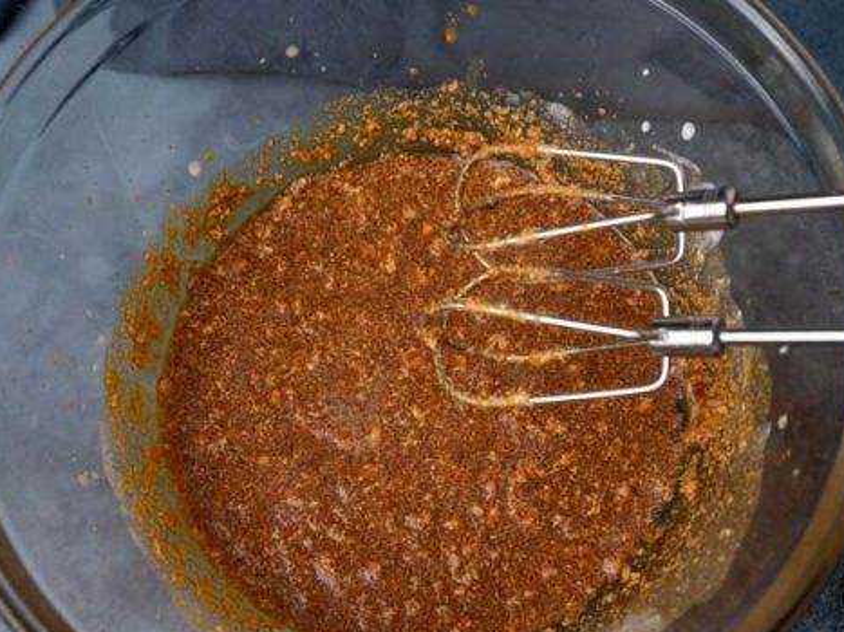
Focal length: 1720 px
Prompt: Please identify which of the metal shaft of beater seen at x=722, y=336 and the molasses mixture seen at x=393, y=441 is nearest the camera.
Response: the metal shaft of beater

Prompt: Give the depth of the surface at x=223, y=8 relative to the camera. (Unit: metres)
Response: 0.671 metres

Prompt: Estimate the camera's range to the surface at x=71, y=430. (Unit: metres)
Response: 0.663 metres

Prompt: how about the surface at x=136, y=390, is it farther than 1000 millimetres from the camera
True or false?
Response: false

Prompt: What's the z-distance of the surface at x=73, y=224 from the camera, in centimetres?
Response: 66.4 centimetres

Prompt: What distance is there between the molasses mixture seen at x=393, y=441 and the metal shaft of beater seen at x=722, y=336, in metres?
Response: 0.170 metres

